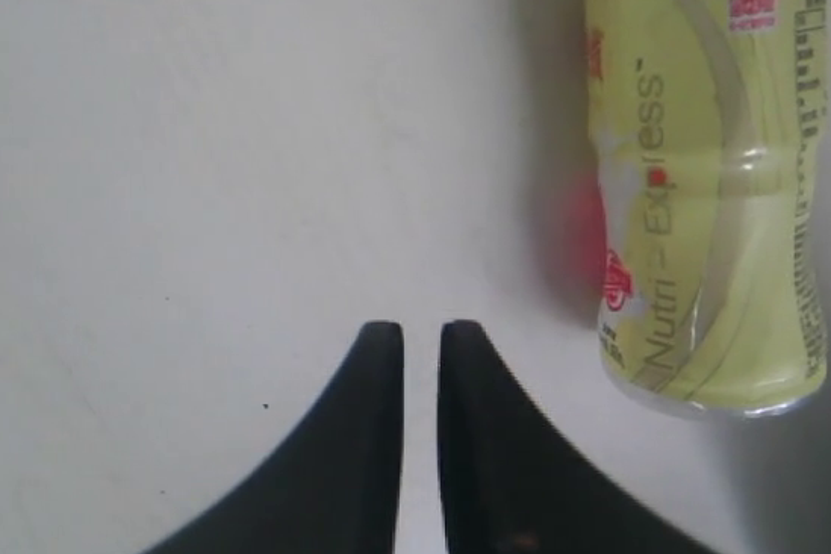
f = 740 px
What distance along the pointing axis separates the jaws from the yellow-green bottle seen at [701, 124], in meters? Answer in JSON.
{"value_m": 0.085}
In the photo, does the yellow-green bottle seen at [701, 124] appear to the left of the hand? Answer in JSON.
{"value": false}
